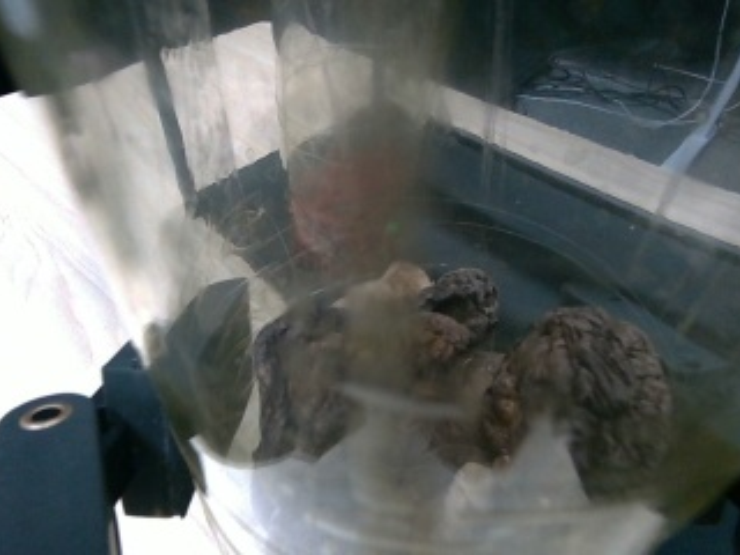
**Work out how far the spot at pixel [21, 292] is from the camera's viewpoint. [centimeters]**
It's roughly 24.9 cm from the lens.

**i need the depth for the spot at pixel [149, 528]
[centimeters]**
17.2 cm or so.

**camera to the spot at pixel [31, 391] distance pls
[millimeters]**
Looks like 211 mm.

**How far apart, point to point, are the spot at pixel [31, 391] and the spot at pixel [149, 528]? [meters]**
My estimate is 0.088 m.

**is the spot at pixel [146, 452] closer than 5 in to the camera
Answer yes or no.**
Yes.

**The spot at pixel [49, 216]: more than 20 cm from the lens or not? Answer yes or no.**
Yes.

